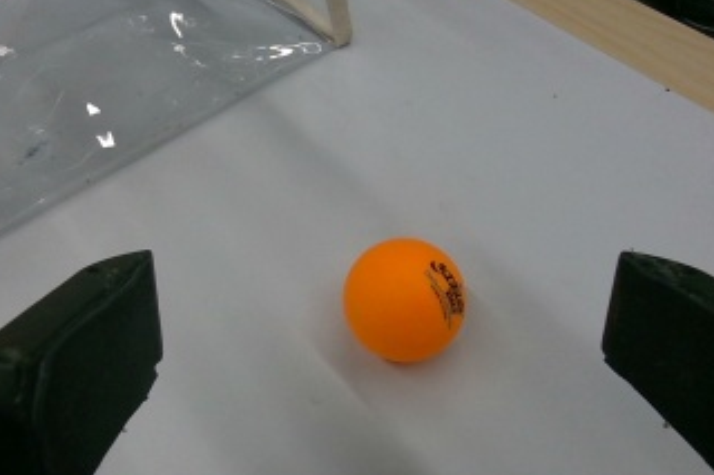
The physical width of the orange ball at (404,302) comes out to four centimetres.
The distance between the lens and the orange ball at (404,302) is fourteen centimetres.
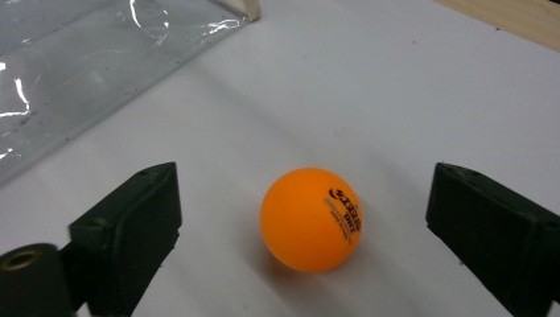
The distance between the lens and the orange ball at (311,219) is ten centimetres.
